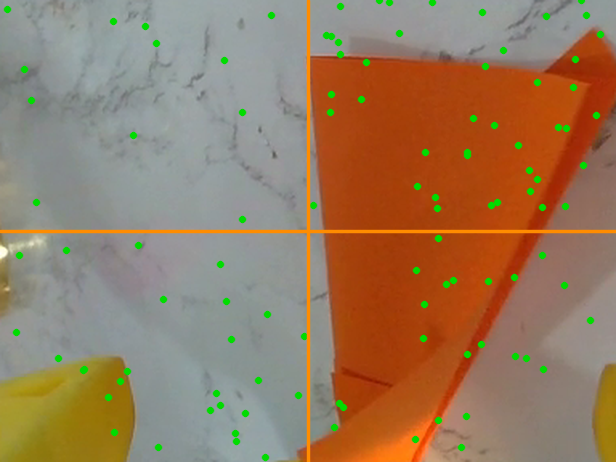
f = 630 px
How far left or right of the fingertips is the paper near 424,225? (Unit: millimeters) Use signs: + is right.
+15
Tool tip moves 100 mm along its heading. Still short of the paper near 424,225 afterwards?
No.
